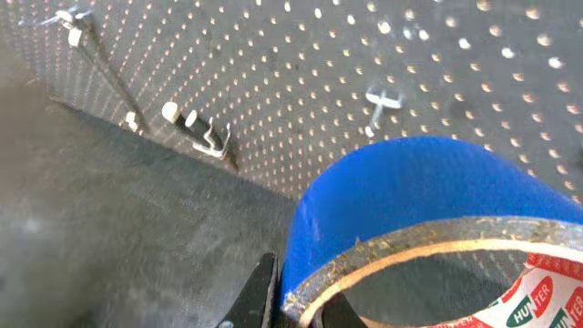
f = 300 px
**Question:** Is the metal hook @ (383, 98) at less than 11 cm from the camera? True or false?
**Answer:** False

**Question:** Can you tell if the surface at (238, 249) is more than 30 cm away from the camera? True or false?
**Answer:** True

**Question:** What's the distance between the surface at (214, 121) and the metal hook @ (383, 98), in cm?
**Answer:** 22.8

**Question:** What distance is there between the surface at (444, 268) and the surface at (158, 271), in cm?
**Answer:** 38.4

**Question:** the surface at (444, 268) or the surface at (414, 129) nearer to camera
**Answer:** surface at (414, 129)

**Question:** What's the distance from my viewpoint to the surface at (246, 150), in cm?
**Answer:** 41.4

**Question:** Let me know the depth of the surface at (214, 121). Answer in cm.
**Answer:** 39.5

